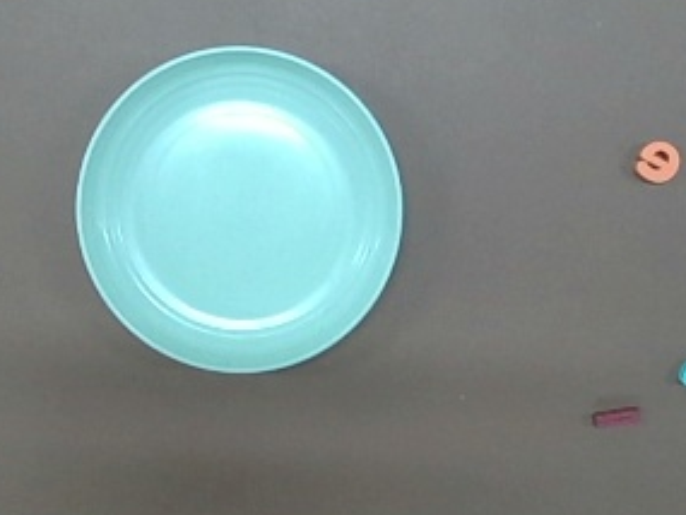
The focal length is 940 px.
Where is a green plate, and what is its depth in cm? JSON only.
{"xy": [239, 191], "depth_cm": 58.0}
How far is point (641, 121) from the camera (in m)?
0.579
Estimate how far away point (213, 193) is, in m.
0.580
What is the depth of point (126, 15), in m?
0.578
